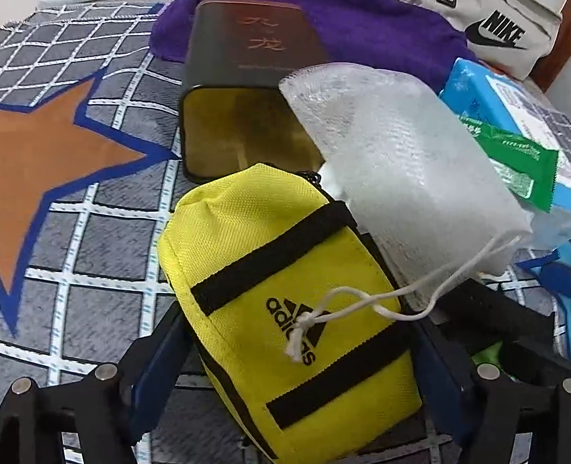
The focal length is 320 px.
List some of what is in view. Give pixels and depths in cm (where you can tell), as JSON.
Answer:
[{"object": "purple towel", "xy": [354, 15], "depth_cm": 34.6}, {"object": "dark open tin box", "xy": [248, 83], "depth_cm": 12.1}, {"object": "white mesh drawstring bag", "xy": [406, 168]}]

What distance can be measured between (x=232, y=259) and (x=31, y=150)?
0.524 ft

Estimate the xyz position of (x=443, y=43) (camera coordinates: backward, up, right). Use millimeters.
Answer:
(-336, 249, 208)

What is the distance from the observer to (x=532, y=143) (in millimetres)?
155

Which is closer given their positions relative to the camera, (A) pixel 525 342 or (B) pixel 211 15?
(A) pixel 525 342

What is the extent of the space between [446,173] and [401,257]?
0.132 ft

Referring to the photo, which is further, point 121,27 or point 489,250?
point 121,27

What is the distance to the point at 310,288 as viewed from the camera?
0.10 m

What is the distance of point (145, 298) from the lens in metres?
0.13

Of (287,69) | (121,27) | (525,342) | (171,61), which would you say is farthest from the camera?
(121,27)

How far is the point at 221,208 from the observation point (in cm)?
11.0

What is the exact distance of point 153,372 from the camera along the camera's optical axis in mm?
77

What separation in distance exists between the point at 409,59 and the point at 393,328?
0.32 meters

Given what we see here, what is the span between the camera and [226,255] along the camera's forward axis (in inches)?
4.12

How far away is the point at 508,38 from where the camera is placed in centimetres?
35.7

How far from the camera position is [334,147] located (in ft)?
0.36

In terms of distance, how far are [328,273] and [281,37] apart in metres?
0.13

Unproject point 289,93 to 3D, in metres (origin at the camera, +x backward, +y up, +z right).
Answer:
(-0.115, 0.053, 0.001)
